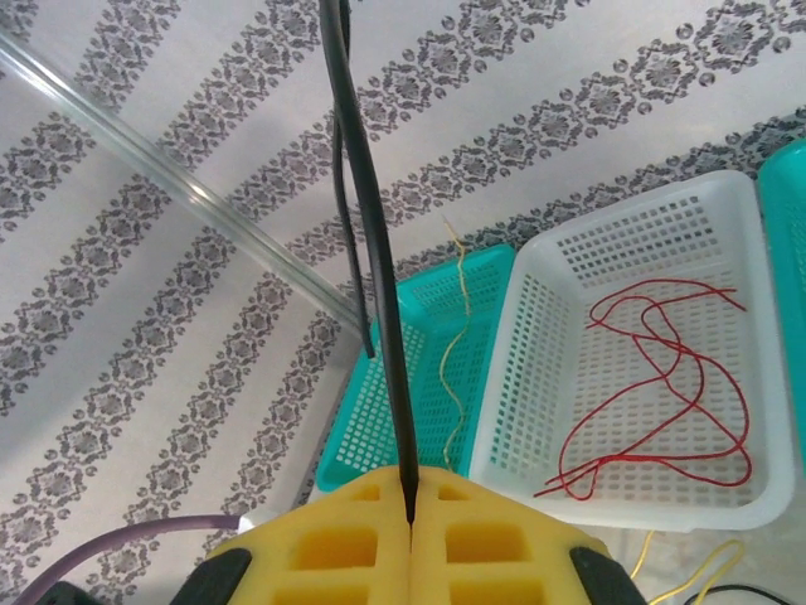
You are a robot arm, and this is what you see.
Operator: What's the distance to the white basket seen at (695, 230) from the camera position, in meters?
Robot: From the lens, the white basket seen at (695, 230) is about 0.534 m away.
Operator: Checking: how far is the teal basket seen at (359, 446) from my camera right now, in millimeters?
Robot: The teal basket seen at (359, 446) sits 708 mm from the camera.
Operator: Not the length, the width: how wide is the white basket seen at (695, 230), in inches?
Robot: The white basket seen at (695, 230) is roughly 10.5 in across.
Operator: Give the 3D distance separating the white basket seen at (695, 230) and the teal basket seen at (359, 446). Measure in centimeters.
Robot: The real-world distance between the white basket seen at (695, 230) and the teal basket seen at (359, 446) is approximately 50.5 cm.
